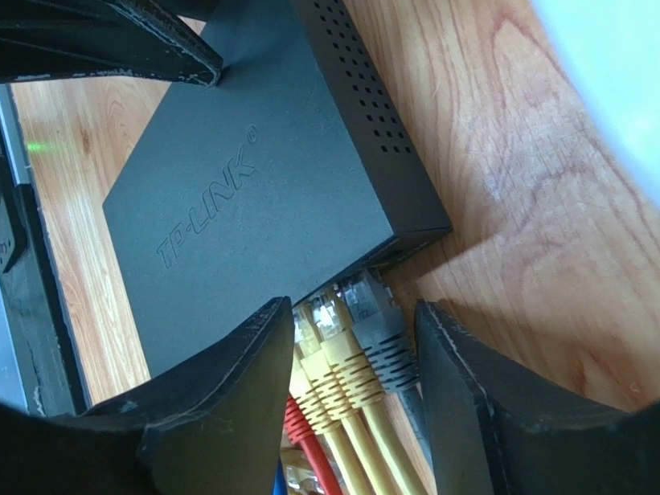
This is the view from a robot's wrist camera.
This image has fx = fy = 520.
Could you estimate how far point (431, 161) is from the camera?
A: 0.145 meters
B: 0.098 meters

A

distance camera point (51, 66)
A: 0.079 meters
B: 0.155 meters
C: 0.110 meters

B

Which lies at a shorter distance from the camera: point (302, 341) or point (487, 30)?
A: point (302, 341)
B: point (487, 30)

B

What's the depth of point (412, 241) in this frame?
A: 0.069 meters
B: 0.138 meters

B

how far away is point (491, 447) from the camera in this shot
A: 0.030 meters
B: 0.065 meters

B

